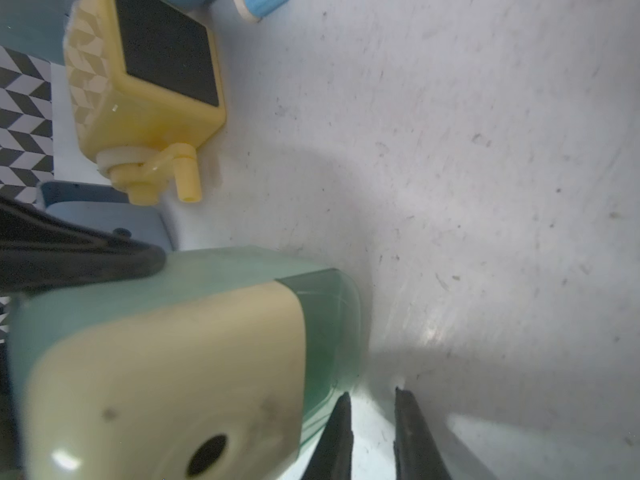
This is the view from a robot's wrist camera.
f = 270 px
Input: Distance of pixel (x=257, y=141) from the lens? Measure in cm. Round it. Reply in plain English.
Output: It's roughly 14 centimeters from the lens.
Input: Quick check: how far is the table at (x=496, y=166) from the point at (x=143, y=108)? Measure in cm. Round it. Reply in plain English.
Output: About 15 centimeters, straight-line.
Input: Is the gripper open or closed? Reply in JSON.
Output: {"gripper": "open"}
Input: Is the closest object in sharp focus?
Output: No, it's somewhat blurry.
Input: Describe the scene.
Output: A pale, speckled surface fills most of the view, with a yellow container with a spout-like part near the top left. A pale green and cream object is close to the camera at the lower left, with dark gripper tips at the bottom edge. A black and white geometric pattern shows at the left edge.
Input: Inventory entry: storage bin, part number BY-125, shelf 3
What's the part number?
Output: BY-125
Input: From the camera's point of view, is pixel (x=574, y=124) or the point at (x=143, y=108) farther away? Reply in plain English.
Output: the point at (x=143, y=108)
